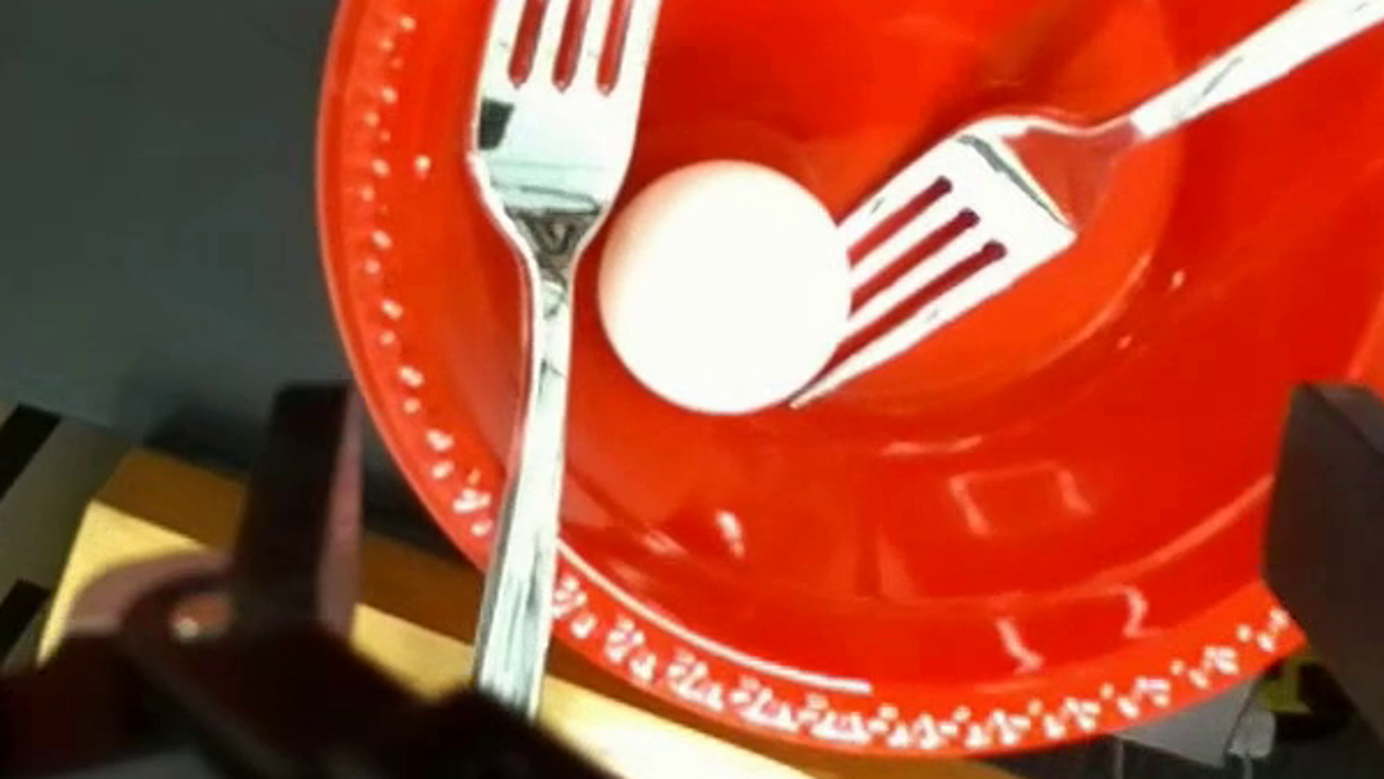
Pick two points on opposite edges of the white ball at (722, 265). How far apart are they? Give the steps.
Actual size: about 4.1 cm
Opposite edges: (722, 160), (722, 414)
Size in pixels = 414 - 160 = 254 px
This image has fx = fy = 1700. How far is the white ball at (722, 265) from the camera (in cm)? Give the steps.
Distance = focal length * actual size / size in pixels = 1700 * 4.1 / 254 = 27.4 cm
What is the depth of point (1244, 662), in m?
0.259
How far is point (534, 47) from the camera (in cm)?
23.9
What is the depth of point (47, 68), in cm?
29.4
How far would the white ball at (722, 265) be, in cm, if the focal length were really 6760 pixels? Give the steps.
Distance = focal length * actual size / size in pixels = 6760 * 4.1 / 254 = 109.1 cm
